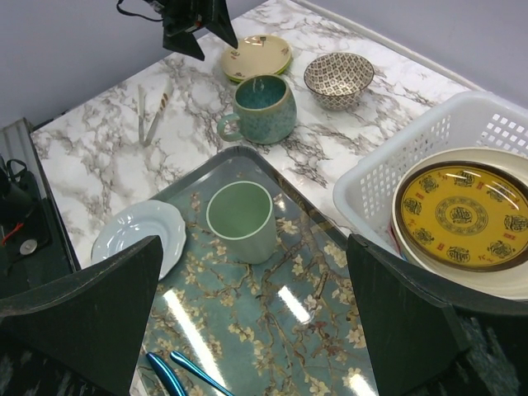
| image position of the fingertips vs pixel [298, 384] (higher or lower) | Higher |
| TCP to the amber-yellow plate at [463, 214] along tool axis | 151mm |
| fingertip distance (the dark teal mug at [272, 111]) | 386mm |
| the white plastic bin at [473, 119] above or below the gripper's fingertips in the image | Above |
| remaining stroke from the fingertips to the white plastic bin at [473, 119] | 276mm |
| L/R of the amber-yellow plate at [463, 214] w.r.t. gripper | Right |
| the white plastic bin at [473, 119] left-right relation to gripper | Right |
